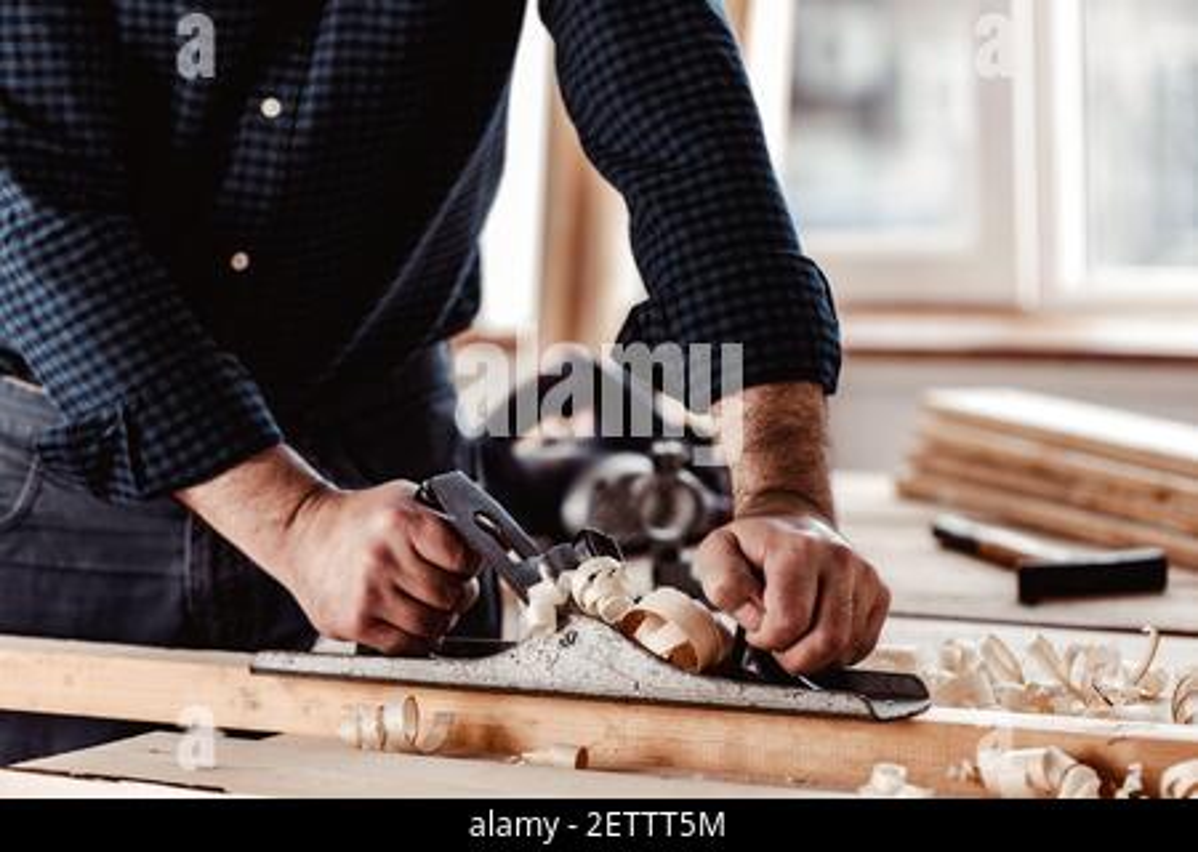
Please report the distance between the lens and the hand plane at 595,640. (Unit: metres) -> about 1.48 m
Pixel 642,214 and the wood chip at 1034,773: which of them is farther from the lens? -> pixel 642,214
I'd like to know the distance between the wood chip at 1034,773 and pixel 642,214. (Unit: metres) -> about 0.47 m
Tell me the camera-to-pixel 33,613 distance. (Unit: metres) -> about 1.83 m
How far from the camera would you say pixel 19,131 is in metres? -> about 1.63 m
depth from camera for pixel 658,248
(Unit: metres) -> about 1.66 m
